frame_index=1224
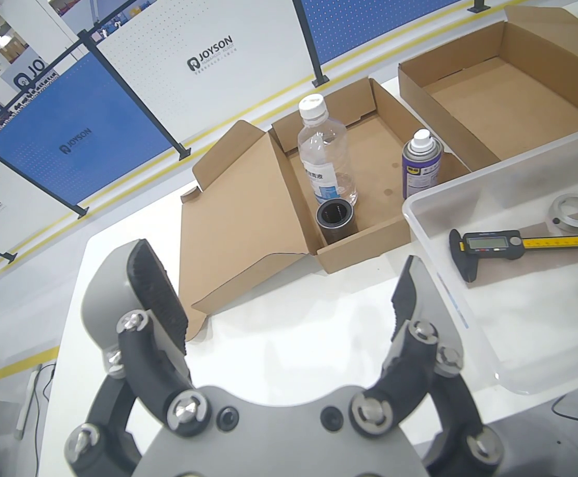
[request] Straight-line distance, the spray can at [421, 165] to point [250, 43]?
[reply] Approximately 226.0 cm.
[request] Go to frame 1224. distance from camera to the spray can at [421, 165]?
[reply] Approximately 30.3 cm.
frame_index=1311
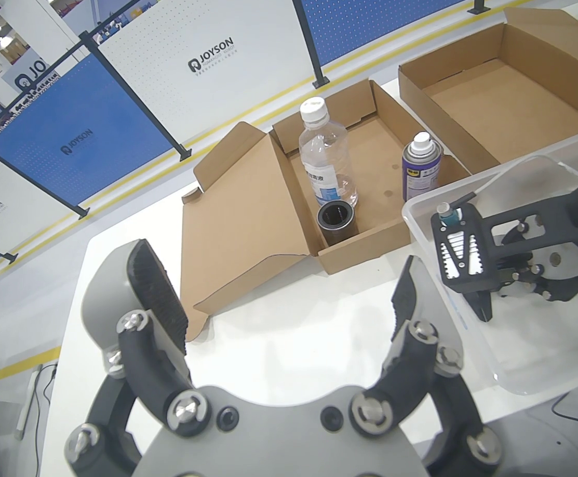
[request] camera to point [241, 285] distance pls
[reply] Approximately 34.2 cm.
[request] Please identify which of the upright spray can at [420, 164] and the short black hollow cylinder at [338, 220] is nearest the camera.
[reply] The upright spray can.
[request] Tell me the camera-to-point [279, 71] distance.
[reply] Approximately 217.1 cm.
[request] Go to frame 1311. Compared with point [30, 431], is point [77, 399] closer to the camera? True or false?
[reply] True.
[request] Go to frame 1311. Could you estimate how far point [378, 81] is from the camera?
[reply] Approximately 193.4 cm.
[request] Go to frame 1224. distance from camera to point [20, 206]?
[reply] Approximately 269.6 cm.
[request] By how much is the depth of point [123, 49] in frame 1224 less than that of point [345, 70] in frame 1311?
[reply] 41.8 cm.
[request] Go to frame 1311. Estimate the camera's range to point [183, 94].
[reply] Approximately 212.7 cm.
